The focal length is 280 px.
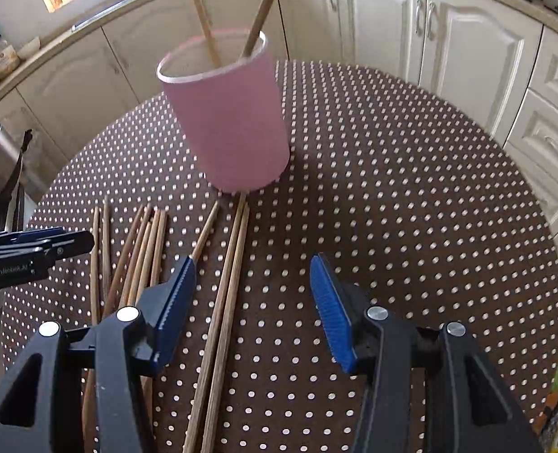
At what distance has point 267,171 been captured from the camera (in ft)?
0.666

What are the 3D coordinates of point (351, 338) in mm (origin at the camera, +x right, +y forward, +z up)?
(22, 78, -34)

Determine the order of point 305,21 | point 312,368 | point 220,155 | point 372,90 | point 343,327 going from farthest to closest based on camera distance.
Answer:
1. point 305,21
2. point 372,90
3. point 220,155
4. point 312,368
5. point 343,327

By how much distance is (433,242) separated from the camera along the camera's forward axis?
16.8cm

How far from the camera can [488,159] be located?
0.191 metres

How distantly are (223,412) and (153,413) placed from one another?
46 mm

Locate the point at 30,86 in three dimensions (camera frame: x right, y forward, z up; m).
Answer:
(-0.859, 0.582, 0.459)

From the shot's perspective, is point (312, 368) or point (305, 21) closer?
point (312, 368)

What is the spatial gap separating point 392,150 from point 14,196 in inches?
33.14

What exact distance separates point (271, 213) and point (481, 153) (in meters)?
0.195

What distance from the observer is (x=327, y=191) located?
20.1 cm

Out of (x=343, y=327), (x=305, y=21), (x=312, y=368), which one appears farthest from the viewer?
(x=305, y=21)

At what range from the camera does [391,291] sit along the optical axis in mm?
158

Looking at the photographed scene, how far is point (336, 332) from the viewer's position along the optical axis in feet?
0.284

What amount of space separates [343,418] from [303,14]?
4.311 feet

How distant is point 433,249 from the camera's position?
0.543 ft

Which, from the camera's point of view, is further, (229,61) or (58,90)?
(58,90)

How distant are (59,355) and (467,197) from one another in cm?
24.5

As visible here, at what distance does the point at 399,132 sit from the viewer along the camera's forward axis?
22.1 cm

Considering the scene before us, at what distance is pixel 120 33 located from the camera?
694 mm

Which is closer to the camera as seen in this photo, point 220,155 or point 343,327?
point 343,327

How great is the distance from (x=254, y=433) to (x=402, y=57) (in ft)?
3.361

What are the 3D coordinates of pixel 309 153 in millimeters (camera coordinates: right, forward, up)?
(25, 223, 59)
